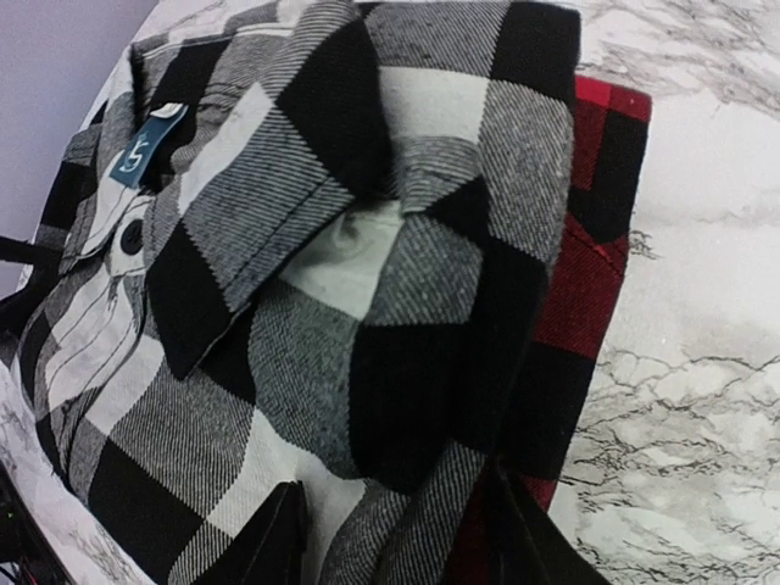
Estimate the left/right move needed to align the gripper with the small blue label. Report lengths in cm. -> 8.8 to the left
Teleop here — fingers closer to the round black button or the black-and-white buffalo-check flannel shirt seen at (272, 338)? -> black-and-white buffalo-check flannel shirt
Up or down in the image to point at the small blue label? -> up
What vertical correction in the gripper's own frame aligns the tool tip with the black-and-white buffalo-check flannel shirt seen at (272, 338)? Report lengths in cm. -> 3.9 up
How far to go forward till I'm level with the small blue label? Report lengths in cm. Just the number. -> 7.3
